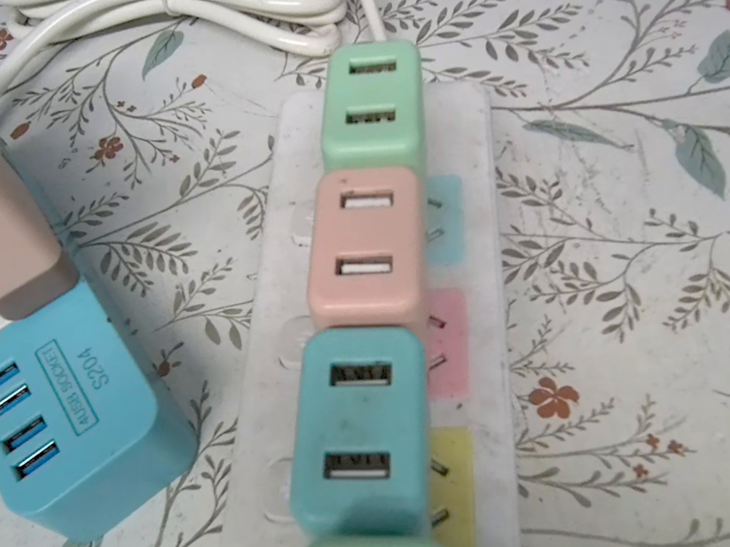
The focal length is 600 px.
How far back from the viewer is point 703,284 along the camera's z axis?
20.6 centimetres

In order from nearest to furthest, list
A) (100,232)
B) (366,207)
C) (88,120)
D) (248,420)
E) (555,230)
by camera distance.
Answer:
(366,207)
(248,420)
(555,230)
(100,232)
(88,120)

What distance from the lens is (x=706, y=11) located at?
27.9 cm

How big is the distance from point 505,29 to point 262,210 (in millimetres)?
138

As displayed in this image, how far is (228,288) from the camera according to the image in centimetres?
22.9

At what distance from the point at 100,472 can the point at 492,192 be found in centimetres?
14.3

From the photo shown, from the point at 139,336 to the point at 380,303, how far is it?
0.423ft

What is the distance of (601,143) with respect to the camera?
245 millimetres

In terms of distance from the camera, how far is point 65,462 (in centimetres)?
16.6

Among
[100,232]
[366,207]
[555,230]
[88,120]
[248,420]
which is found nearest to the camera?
[366,207]

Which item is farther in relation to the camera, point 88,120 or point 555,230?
point 88,120

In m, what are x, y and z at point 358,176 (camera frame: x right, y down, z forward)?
(-0.001, -0.021, 0.147)

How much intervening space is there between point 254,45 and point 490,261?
0.582ft

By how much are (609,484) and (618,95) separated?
0.516ft

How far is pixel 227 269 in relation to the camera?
9.19 inches

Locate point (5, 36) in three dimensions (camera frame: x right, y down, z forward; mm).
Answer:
(-184, -111, 329)

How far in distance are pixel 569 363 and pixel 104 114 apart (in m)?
0.229

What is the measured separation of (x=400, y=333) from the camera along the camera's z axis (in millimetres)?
123

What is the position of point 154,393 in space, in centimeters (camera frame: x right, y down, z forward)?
(-6.2, 3.4, 17.6)

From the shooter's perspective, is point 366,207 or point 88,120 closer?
point 366,207

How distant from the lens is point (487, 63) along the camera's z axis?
10.90 inches

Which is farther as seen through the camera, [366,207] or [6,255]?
[6,255]

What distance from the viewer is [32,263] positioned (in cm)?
18.2
